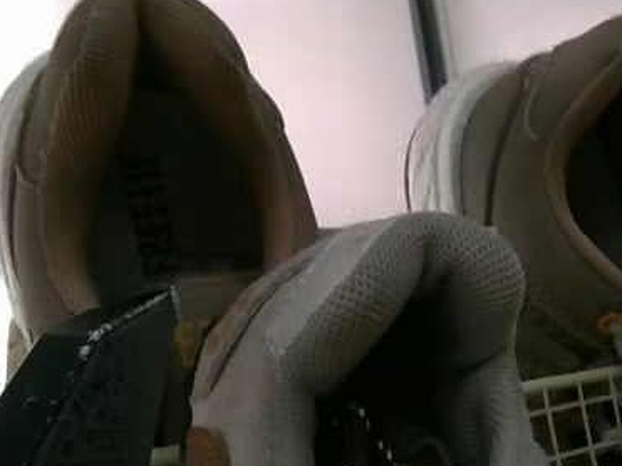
Of the surface at (436, 431) and the surface at (51, 200), which has the smaller depth?
the surface at (436, 431)

Looking at this photo, is the surface at (223, 74) farther from the camera than the surface at (54, 423)? (Y/N)
Y

depth from camera for the surface at (37, 91)
I need it in centimeters.
20.8 cm

